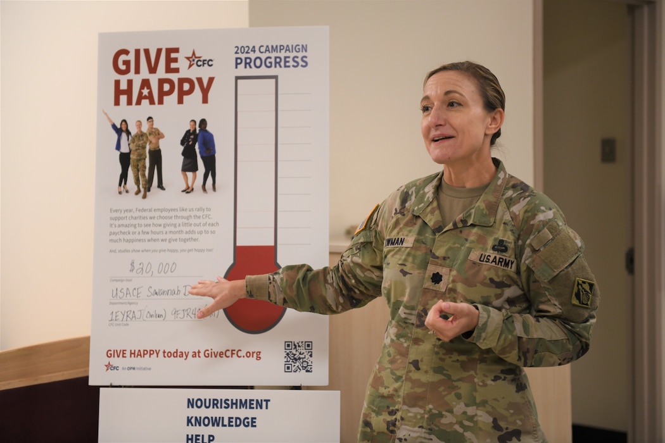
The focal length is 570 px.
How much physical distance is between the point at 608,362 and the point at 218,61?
9.67 ft

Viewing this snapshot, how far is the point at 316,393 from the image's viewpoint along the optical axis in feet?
5.47

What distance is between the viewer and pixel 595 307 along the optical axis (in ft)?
4.29

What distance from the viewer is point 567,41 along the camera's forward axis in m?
3.61

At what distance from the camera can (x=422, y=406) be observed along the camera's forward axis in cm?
135

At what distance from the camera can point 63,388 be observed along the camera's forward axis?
2.24 meters

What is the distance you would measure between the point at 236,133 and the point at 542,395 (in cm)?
176

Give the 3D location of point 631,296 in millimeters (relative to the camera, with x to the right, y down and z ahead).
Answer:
(1641, 411, 3111)

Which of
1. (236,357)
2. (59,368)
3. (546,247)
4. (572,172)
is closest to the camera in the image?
(546,247)

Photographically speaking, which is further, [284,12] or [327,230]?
[284,12]

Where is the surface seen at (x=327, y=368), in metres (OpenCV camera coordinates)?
(-0.02, 0.45, 1.73)

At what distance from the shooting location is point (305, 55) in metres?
1.77

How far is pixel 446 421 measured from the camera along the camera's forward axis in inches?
52.0

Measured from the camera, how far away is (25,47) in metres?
3.21

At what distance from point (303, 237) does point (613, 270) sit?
97.8 inches

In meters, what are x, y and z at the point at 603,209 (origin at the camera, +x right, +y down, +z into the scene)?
(1.67, -0.07, 3.50)

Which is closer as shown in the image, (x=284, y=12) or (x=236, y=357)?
(x=236, y=357)

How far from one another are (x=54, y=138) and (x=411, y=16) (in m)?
2.05

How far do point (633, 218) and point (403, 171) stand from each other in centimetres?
140

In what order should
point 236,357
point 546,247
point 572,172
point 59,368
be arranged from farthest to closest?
point 572,172, point 59,368, point 236,357, point 546,247

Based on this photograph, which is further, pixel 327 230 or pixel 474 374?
pixel 327 230

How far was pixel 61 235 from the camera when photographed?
3.14m

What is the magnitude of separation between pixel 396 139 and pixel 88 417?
178 cm
